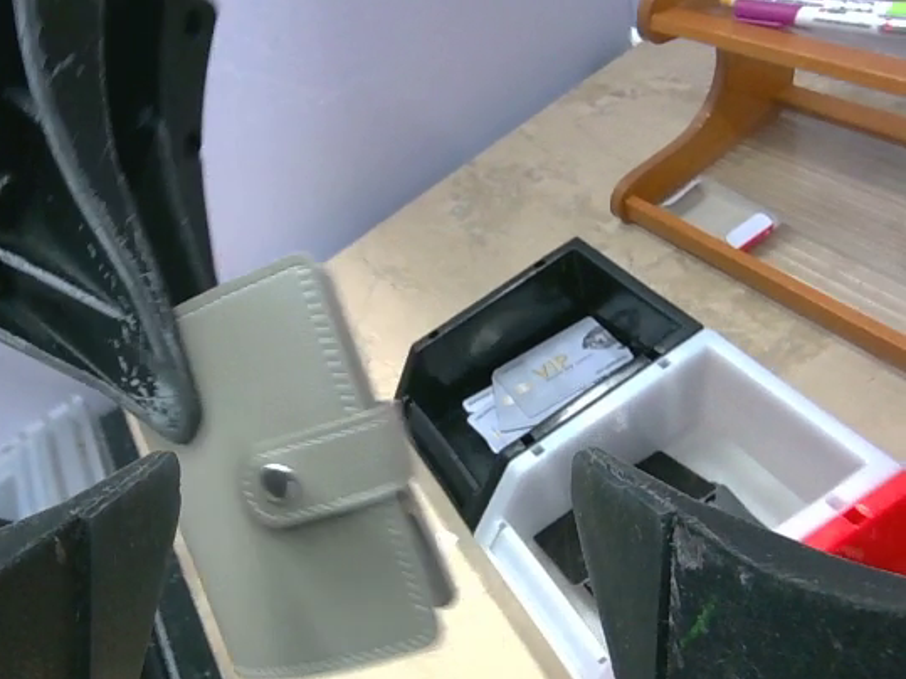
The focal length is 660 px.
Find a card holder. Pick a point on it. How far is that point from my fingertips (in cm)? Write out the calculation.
Where the fingertips would meet: at (374, 462), depth ≈ 15.0 cm
Card holder: at (318, 563), depth ≈ 17.2 cm
Ahead = object depth - fingertip depth = 17.2 - 15.0 = 2.2 cm
Right of the fingertips ≈ -1.5 cm
Down from the fingertips ≈ 2.9 cm
Total distance = sqrt(ahead^2 + right^2 + down^2) = sqrt(2.2^2 + (-1.5)^2 + 2.9^2) = 3.9 cm
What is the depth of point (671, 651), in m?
0.10
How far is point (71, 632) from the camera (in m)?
0.10
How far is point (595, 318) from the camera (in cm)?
49.5
